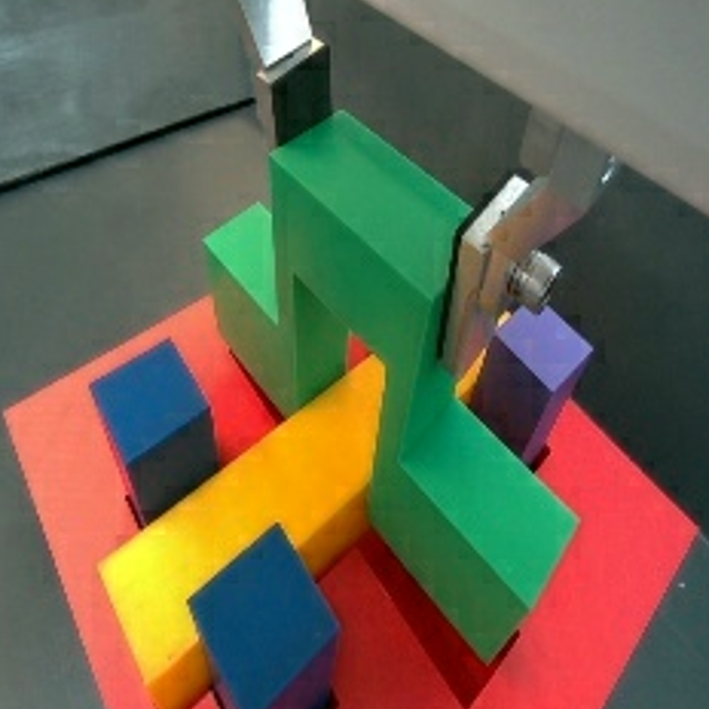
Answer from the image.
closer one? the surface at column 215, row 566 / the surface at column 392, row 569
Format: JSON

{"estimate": "surface at column 215, row 566"}

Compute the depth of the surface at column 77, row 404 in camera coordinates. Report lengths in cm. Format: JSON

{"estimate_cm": 22}

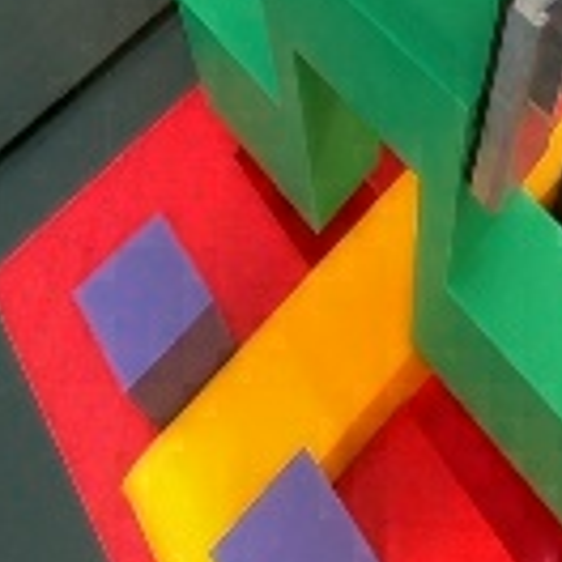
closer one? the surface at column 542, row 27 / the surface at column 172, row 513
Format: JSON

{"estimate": "surface at column 542, row 27"}

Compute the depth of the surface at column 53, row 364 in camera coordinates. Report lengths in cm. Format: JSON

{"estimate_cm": 25}

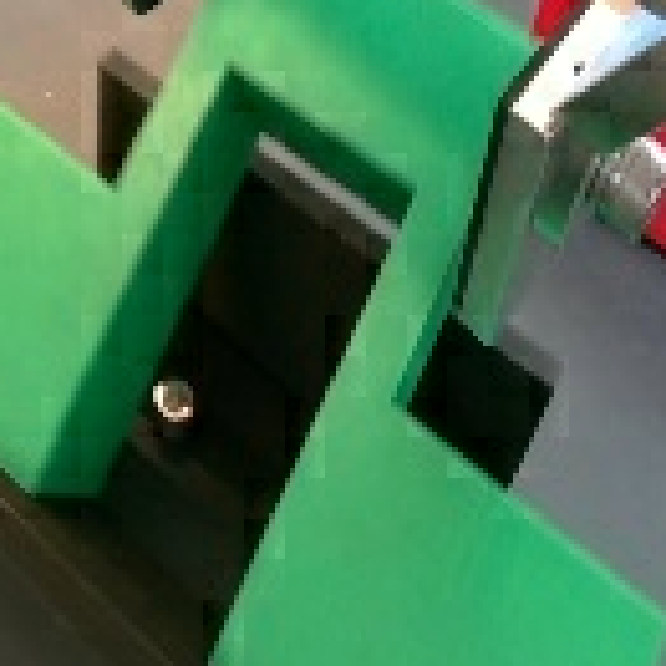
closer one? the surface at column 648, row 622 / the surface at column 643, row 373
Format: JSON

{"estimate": "surface at column 648, row 622"}

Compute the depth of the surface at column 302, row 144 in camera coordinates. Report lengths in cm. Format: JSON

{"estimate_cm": 16}

